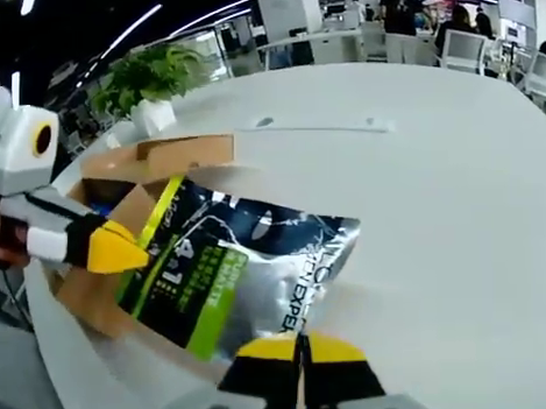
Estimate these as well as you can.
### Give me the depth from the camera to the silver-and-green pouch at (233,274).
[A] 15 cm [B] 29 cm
A

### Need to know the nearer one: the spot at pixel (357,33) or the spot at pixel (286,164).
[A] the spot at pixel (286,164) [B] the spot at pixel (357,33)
A

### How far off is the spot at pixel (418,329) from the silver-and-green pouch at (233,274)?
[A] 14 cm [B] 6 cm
A

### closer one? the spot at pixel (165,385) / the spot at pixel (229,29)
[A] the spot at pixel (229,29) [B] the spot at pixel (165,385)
B

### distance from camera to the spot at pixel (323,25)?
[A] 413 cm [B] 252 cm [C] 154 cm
A

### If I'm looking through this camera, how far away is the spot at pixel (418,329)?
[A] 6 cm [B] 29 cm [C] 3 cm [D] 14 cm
D

